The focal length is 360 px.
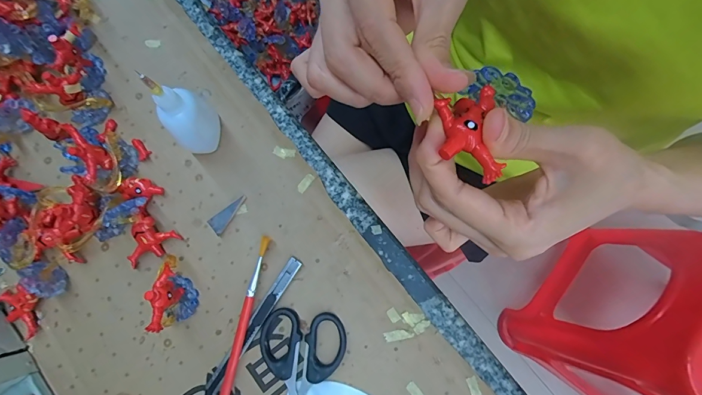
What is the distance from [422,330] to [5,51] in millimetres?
428

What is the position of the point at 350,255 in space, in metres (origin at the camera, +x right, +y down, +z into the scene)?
(0.000, 0.050, 0.308)

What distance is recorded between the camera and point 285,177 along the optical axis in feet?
1.06

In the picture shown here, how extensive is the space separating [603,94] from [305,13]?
0.51m

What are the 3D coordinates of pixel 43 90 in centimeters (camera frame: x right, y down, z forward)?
(-26.1, -9.1, 30.5)

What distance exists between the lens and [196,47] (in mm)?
351

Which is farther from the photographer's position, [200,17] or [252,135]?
[200,17]

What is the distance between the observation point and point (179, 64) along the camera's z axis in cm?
34.5

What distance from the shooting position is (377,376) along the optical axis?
288 millimetres

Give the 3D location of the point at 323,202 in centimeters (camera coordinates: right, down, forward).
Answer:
(-2.4, 0.5, 31.8)

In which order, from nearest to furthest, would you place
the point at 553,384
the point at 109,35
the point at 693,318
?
the point at 109,35, the point at 693,318, the point at 553,384

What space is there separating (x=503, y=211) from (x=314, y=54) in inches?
4.80

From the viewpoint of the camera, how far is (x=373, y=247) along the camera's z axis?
12.47 inches

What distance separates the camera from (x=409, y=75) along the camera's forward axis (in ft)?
0.51

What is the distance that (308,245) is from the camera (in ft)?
1.01

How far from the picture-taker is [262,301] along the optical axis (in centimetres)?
29.7

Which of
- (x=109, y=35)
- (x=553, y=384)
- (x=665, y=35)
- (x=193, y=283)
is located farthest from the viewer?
(x=553, y=384)

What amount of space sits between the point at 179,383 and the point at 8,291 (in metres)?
0.17

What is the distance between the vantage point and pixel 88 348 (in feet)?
0.98

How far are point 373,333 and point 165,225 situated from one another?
0.659ft

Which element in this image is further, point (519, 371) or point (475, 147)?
point (519, 371)

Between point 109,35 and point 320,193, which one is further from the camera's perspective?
point 109,35

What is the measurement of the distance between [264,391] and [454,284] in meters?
1.01
